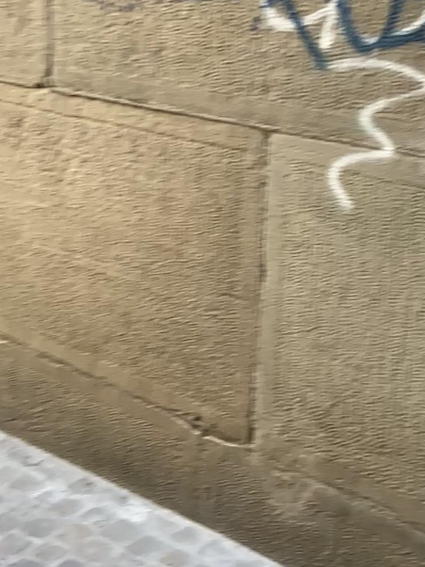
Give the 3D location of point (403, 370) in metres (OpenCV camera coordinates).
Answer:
(0.45, 0.20, 2.11)

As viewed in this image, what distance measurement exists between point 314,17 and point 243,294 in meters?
0.76

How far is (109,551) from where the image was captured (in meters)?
2.62

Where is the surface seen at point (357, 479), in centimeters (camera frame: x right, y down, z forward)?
(37, 49, 229)

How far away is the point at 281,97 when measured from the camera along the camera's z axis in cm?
216

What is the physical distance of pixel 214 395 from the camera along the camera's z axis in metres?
2.57

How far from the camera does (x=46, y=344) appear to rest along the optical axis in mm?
3055

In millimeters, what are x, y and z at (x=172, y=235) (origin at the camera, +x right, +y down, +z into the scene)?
(-113, -136, 2529)

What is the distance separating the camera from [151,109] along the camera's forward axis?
8.11 feet

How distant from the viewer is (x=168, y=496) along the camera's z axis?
2783mm

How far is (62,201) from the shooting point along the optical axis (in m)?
2.82

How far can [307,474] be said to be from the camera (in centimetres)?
240

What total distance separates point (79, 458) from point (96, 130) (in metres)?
1.11

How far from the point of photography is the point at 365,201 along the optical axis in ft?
6.79
